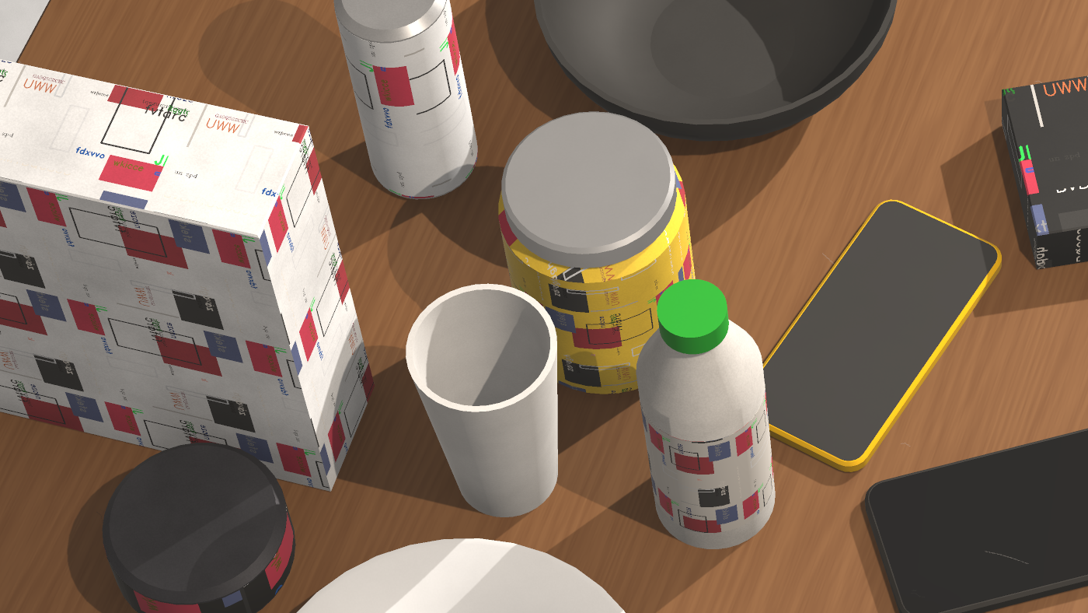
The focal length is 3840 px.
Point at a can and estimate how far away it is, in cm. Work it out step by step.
Location: (199, 532)
Opposite edges: (102, 527), (293, 527)
Size in the image = 293 - 102 = 191 px
Physical size ≈ 8.7 cm
Depth = focal length * physical size / size in the image = 3840 * 8.7 / 191 = 174.9 cm
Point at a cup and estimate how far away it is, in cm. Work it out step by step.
Location: (487, 368)
Opposite edges: (421, 401), (557, 400)
Size in the image = sqrt((557 - 421)^2 + (401 - 400)^2) = 136 px
Physical size ≈ 6.2 cm
Depth = focal length * physical size / size in the image = 3840 * 6.2 / 136 = 175.1 cm
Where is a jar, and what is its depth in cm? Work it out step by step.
Location: (595, 239)
Opposite edges: (574, 114), (627, 390)
Size in the image = sqrt((627 - 574)^2 + (390 - 114)^2) = 281 px
Physical size ≈ 13.7 cm
Depth = focal length * physical size / size in the image = 3840 * 13.7 / 281 = 187.2 cm
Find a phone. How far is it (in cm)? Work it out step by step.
Location: (873, 333)
Opposite edges: (814, 293), (929, 372)
Size in the image = sqrt((929 - 814)^2 + (372 - 293)^2) = 140 px
Physical size ≈ 6.9 cm
Depth = focal length * physical size / size in the image = 3840 * 6.9 / 140 = 189.3 cm
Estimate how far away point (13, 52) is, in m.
2.79
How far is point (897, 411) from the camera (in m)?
1.77
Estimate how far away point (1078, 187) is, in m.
1.80
